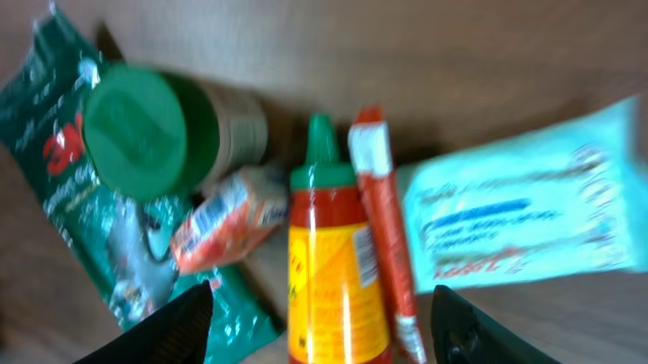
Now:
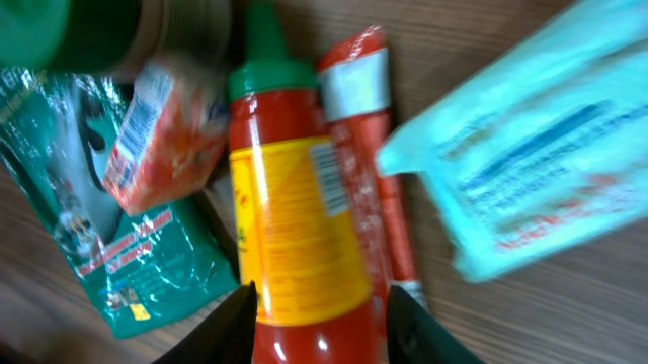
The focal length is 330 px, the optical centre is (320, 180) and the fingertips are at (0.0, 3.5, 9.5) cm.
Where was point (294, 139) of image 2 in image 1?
[342, 225]
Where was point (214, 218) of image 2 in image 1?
[253, 280]
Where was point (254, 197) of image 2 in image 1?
[308, 267]
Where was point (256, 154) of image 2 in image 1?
[312, 235]
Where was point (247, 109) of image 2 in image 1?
[307, 201]
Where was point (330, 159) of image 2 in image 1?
[366, 240]
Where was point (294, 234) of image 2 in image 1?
[336, 297]
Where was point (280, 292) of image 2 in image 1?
[321, 342]
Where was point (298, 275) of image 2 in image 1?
[335, 330]
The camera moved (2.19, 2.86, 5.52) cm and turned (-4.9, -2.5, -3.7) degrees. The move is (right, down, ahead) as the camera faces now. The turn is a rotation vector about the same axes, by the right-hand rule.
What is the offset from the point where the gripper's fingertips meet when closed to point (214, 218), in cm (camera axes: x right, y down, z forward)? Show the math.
Match in image 1: (253, 280)
Lens distortion: small
Corrected for the turn = (253, 280) rotated by (4.9, 2.5, 3.7) degrees = (264, 245)
Disparity in x = 264 - 214 = 50 px
Pixels from centre = 264 - 320 = -56 px
Depth = (focal length * move right - pixels from centre * move ahead) / disparity = (330 * 2.19 - (-56) * 5.52) / 50 = (722.7 - (-309.12)) / 50 = 1031.82 / 50 = 20.6 cm
Right of the camera = (x - centre x) * depth / focal length = (214 - 320) * 20.6 / 330 = -6.6 cm
Down from the camera = (y - centre y) * depth / focal length = (218 - 180) * 20.6 / 330 = 2.4 cm
From the fingertips = (right, down, depth) - fingertips = (-6.6, 2.4, 20.6) - (0.0, 3.5, 9.5) = (-6.6, -1.1, 11.1) cm
Is that point where the fingertips would close? no
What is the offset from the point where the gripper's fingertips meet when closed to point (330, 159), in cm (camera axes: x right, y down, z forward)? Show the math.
Match in image 1: (366, 240)
Lens distortion: small
Corrected for the turn = (366, 240) rotated by (4.9, 2.5, 3.7) degrees = (377, 215)
Disparity in y = 215 - 159 = 56 px
Pixels from centre = 215 - 180 = 35 px
Depth = (focal length * move down - pixels from centre * move ahead) / disparity = (330 * 2.86 - 35 * 5.52) / 56 = (943.8 - 193.2) / 56 = 750.6 / 56 = 13.4 cm
Right of the camera = (x - centre x) * depth / focal length = (330 - 320) * 13.4 / 330 = 0.4 cm
Down from the camera = (y - centre y) * depth / focal length = (159 - 180) * 13.4 / 330 = -0.9 cm
From the fingertips = (right, down, depth) - fingertips = (0.4, -0.9, 13.4) - (0.0, 3.5, 9.5) = (0.4, -4.4, 3.9) cm
Is that point where the fingertips would close? no
